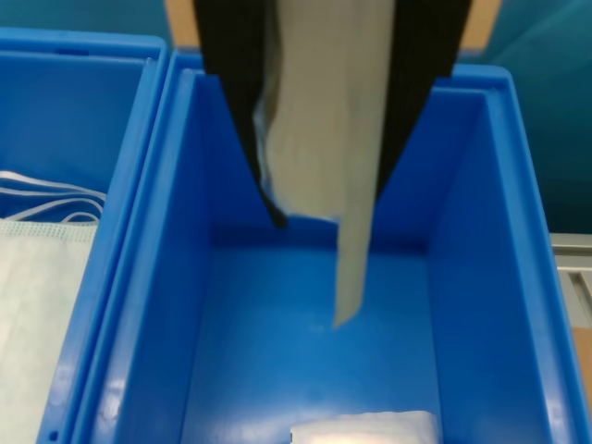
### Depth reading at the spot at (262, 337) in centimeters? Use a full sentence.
The distance from the camera to the spot at (262, 337) is 31.5 cm.

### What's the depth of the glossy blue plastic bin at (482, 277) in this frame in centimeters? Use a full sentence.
Seen from the camera, the glossy blue plastic bin at (482, 277) lies at a depth of 25.5 cm.

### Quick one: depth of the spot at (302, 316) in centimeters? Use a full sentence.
The distance between the camera and the spot at (302, 316) comes out to 32.4 cm.

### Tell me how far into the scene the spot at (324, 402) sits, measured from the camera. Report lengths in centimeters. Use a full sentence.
The scene depth at the spot at (324, 402) is 29.6 cm.

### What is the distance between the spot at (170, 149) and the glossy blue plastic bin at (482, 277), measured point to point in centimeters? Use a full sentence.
The Euclidean distance from the spot at (170, 149) to the glossy blue plastic bin at (482, 277) measures 14.6 cm.

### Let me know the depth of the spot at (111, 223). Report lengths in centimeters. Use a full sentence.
The distance between the camera and the spot at (111, 223) comes out to 20.9 cm.

